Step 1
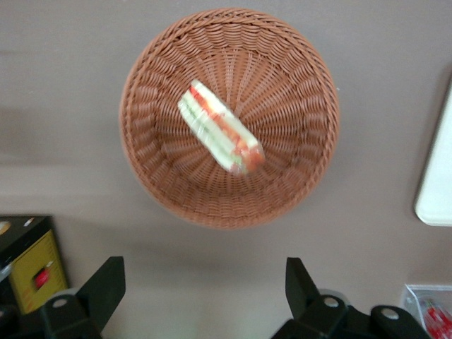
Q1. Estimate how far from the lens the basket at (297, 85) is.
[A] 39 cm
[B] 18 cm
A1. [A]

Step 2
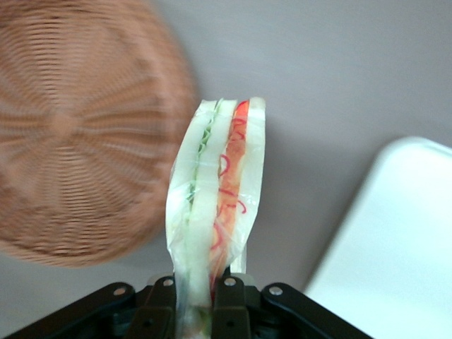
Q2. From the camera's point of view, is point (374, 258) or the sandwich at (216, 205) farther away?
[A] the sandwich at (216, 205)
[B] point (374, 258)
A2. [B]

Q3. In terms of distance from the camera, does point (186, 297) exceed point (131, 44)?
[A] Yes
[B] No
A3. [B]

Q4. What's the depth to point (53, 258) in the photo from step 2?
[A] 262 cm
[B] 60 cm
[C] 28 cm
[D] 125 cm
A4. [C]

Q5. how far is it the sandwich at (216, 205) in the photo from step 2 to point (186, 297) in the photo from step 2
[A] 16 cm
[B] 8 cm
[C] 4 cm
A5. [C]

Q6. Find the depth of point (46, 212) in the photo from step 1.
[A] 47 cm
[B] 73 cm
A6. [A]

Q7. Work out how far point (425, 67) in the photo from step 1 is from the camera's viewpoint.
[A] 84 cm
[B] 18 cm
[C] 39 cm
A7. [C]

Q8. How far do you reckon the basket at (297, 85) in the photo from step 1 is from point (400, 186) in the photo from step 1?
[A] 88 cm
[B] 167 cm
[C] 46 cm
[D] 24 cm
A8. [D]

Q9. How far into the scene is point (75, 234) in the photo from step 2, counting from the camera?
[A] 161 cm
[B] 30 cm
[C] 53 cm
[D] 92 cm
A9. [B]

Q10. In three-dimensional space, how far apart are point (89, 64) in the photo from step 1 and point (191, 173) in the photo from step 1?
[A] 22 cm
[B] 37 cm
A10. [A]

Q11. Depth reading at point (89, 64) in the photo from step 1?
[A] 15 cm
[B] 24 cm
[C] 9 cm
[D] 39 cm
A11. [D]

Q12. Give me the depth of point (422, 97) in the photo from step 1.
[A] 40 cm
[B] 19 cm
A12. [A]

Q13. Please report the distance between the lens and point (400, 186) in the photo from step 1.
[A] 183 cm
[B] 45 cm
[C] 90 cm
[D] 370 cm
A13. [B]

